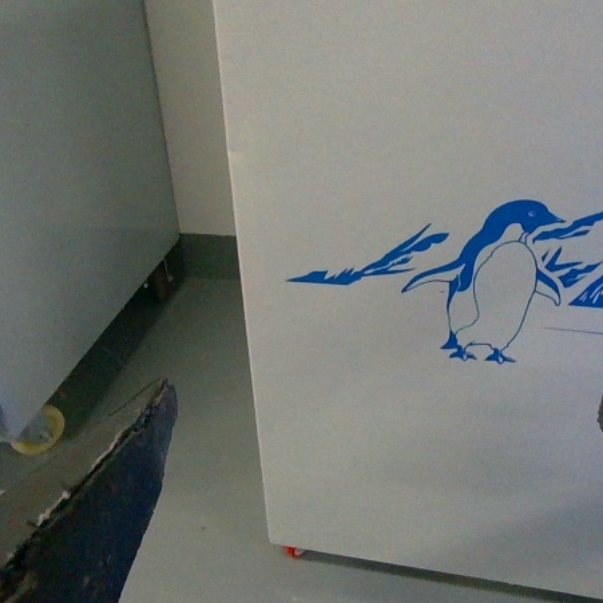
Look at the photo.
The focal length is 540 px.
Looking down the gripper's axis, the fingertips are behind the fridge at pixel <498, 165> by 22.4 centimetres.
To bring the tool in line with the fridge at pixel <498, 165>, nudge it right.
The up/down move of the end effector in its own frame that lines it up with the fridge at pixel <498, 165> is 2.2 centimetres down.
